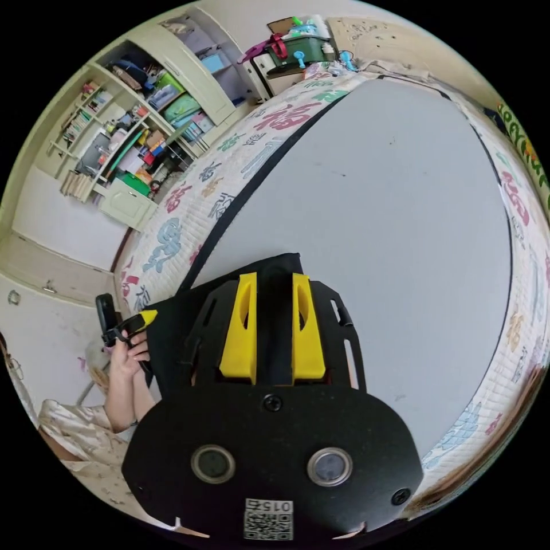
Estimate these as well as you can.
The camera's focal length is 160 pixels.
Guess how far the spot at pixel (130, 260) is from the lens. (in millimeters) 417 millimeters.
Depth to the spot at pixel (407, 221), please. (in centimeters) 14.3 centimeters.
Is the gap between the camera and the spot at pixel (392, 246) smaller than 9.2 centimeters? No.
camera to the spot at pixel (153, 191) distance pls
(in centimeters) 190.3 centimeters.
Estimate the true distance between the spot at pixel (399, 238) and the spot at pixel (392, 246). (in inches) 0.6 inches.
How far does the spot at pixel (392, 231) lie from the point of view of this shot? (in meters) 0.149 meters.
